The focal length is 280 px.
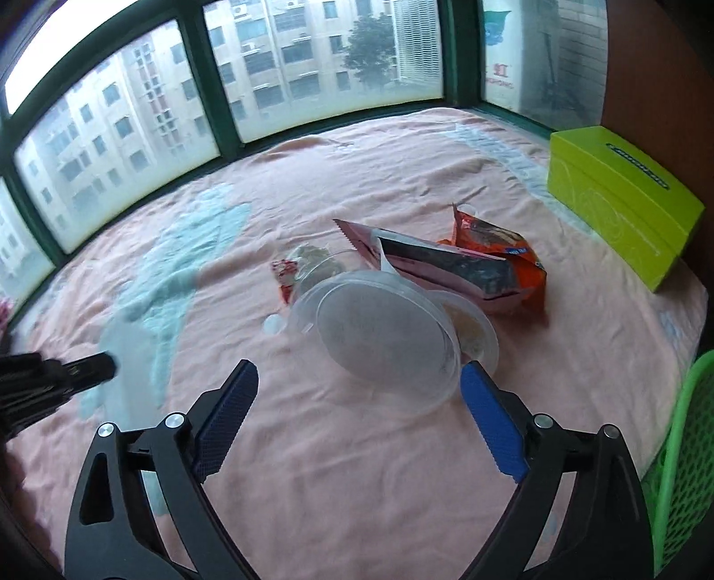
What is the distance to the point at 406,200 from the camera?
0.311 metres

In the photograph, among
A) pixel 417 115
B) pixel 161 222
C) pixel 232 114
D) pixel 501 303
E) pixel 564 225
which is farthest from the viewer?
pixel 417 115

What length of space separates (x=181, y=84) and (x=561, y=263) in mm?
724

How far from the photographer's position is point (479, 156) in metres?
0.371

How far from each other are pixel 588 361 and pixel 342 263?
0.232 m

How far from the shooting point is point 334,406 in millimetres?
170

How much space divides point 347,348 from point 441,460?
0.091 metres

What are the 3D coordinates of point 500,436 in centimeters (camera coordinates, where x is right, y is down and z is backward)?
(4.5, 4.8, -7.1)

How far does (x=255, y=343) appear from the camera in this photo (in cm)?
21.2

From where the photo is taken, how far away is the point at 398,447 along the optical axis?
146mm

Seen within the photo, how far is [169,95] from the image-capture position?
14.71 inches

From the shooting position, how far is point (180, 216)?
0.398 m

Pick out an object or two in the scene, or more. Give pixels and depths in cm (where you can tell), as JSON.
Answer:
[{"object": "tray", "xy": [130, 357], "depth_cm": 21.7}, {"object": "green mesh basket", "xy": [683, 469]}, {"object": "round clear container", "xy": [384, 339]}, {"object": "lime green box", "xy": [625, 196]}]

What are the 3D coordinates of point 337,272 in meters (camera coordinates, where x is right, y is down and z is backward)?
(-0.015, -0.011, -0.188)

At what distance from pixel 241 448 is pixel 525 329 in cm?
22.5

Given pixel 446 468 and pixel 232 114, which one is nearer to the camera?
pixel 446 468

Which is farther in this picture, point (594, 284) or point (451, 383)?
point (594, 284)

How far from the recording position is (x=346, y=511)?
12.2cm
